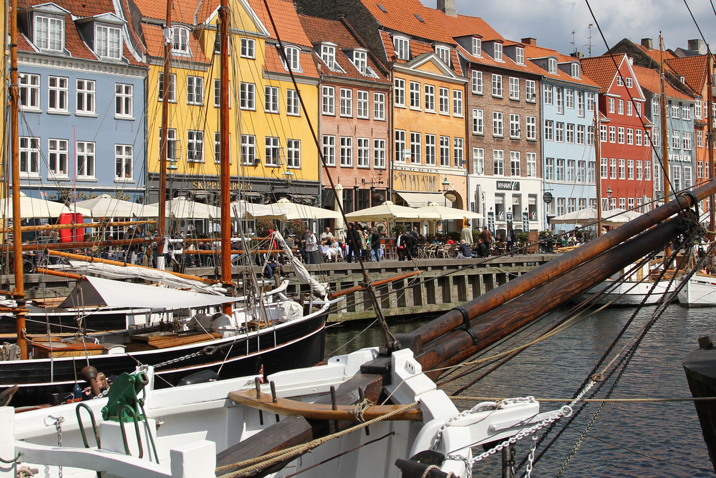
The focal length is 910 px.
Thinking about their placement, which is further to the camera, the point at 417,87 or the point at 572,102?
the point at 572,102

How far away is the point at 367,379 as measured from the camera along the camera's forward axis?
7.29 meters

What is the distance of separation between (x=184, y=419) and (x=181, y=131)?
100ft

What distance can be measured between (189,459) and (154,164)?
3263 centimetres

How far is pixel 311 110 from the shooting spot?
1668 inches

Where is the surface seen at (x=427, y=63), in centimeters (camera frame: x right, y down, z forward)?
(375, -941, 4864)

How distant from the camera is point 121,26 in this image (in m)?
36.2

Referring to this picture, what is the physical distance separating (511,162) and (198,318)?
38.4 metres

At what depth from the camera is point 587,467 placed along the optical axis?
12591 millimetres

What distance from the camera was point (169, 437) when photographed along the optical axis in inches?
294

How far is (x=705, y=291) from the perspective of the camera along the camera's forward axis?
3353 cm

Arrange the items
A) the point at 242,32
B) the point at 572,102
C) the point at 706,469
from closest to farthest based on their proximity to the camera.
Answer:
the point at 706,469, the point at 242,32, the point at 572,102

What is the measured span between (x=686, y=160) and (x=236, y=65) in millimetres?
46097

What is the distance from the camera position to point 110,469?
16.5ft

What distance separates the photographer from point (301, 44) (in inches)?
1692

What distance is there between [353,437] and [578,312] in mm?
2844

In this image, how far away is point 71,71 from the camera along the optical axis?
34.7 m

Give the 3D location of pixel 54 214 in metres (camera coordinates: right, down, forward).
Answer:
(-8.38, -0.70, 25.44)

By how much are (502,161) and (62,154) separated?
1083 inches

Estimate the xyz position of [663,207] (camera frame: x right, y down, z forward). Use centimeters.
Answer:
(300, -31, 888)

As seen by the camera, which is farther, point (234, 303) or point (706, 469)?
point (234, 303)

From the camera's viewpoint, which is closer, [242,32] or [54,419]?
[54,419]

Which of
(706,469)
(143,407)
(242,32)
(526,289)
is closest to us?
(143,407)
